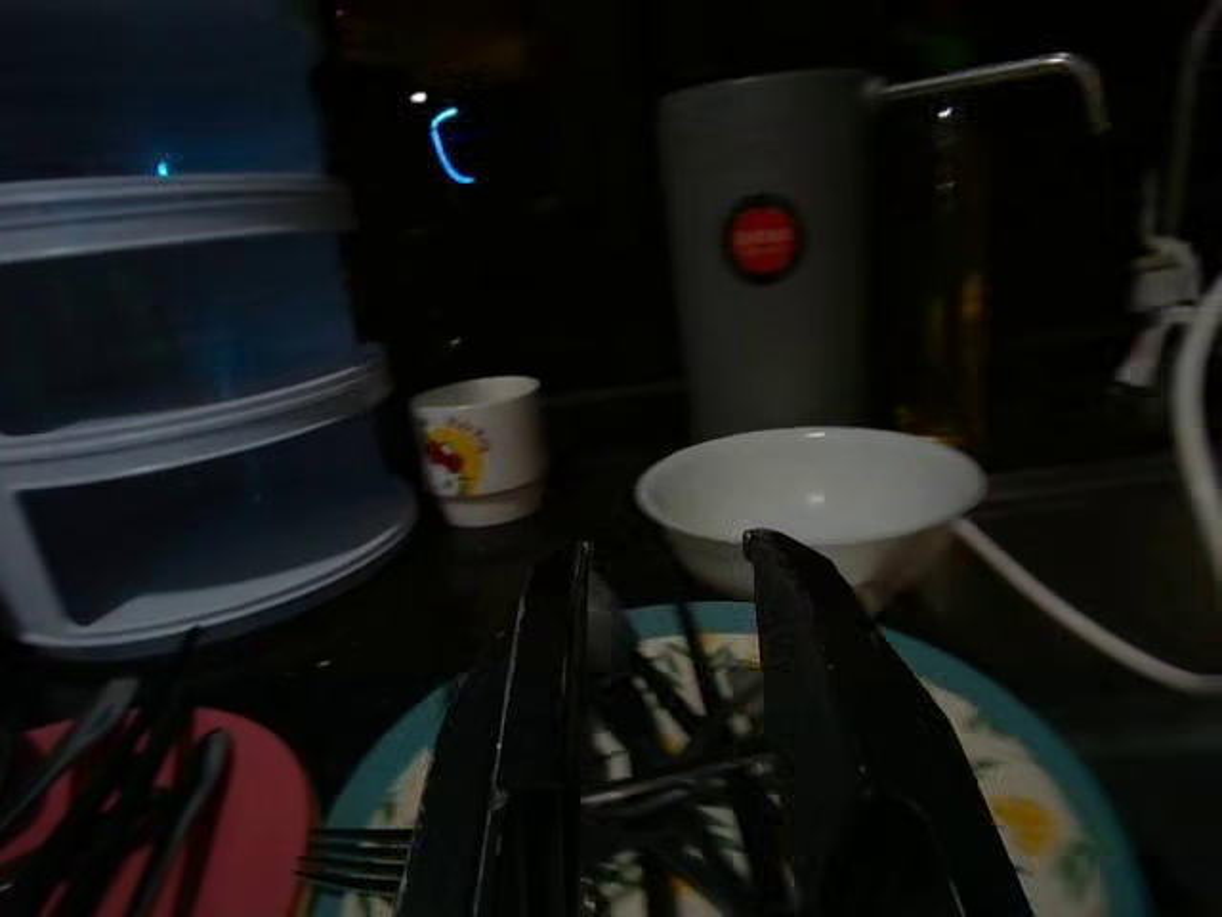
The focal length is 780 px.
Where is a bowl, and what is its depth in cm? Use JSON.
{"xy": [871, 497], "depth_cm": 39.9}
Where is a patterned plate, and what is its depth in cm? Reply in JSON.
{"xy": [1062, 835], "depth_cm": 19.6}
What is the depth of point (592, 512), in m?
0.501
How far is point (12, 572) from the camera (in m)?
0.371
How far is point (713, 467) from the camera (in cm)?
43.0
